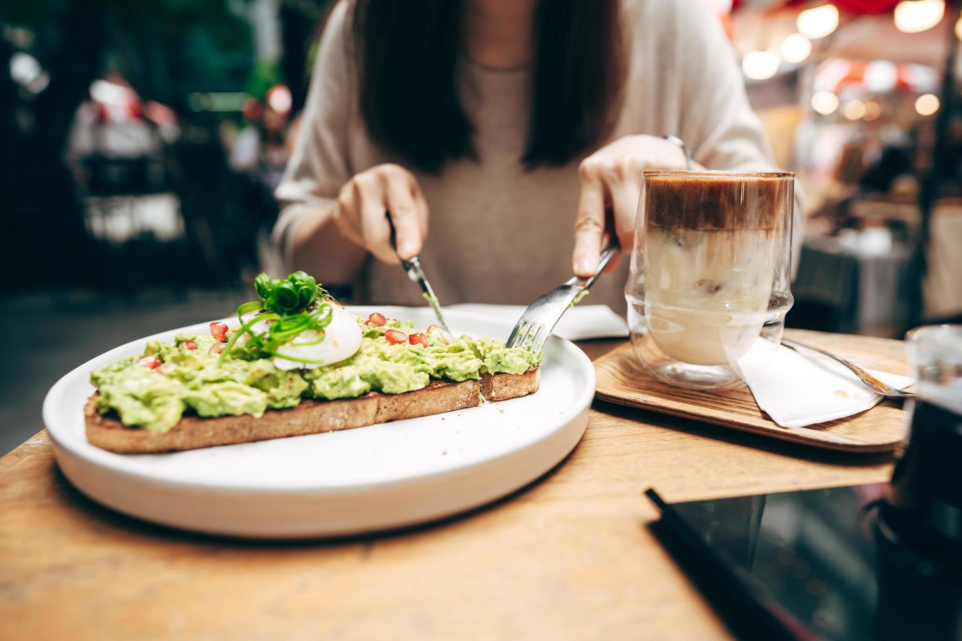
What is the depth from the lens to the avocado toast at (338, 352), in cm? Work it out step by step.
Edges: (83, 415), (542, 355)
Real size across the view ≈ 23.0 cm
Size in pixels = √((542 - 83)² + (415 - 355)²) = 463 px
Focal length ≈ 850 px
Distance = focal length × real size / size in pixels = 850 × 23.0 / 463 = 42.2 cm
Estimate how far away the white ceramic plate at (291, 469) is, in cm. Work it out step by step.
Edges: (41, 411), (585, 431)
Real size across the view ≈ 22.5 cm
Size in pixels = √((585 - 41)² + (431 - 411)²) = 544 px
Distance = focal length × real size / size in pixels = 850 × 22.5 / 544 = 35.2 cm
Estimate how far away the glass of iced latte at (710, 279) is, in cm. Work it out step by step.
Edges: (709, 172), (709, 388)
Real size across the view ≈ 11.3 cm
Size in pixels = 388 - 172 = 216 px
Distance = focal length × real size / size in pixels = 850 × 11.3 / 216 = 44.5 cm
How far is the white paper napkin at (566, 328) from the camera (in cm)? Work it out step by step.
Edges: (444, 310), (615, 312)
Real size across the view ≈ 12.2 cm
Size in pixels = √((615 - 444)² + (312 - 310)²) = 171 px
Distance = focal length × real size / size in pixels = 850 × 12.2 / 171 = 60.6 cm
